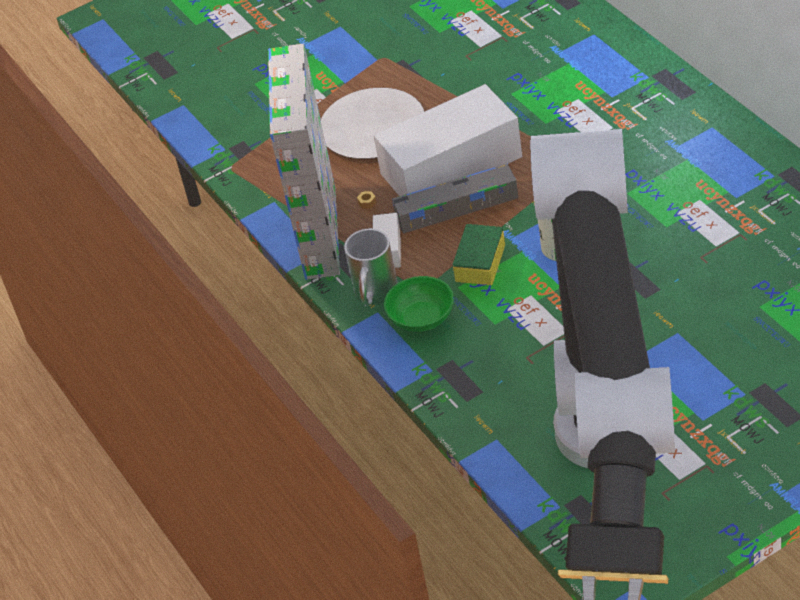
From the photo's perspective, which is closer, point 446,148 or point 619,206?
point 619,206

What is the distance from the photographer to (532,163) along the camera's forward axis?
2.350 m

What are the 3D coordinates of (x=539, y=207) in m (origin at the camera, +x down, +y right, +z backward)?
(-0.112, 0.169, -2.364)

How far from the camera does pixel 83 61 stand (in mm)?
4651

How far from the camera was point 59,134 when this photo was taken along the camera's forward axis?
2.644 m

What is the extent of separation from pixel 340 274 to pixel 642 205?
18.95 inches

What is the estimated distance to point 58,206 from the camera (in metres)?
2.915

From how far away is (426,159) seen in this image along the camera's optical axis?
304.1 centimetres

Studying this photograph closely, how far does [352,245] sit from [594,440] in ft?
2.514

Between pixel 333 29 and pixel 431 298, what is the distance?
2.346ft

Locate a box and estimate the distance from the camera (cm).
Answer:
[449,142], 306.0 cm

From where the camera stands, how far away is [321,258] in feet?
9.781

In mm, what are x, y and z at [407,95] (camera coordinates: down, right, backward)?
(-343, 13, -3266)

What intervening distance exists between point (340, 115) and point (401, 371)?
23.25 inches

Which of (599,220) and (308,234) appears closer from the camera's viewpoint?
(599,220)

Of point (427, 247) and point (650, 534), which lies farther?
point (427, 247)

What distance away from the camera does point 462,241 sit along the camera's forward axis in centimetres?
296.7

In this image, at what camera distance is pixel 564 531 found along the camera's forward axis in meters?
2.610
